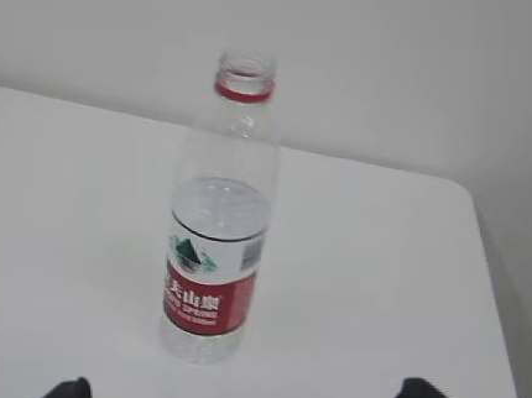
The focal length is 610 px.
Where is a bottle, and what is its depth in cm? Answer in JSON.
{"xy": [229, 163], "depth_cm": 33.7}
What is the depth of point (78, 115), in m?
0.667
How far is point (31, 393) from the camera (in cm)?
41.1
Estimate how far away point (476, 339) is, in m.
0.508
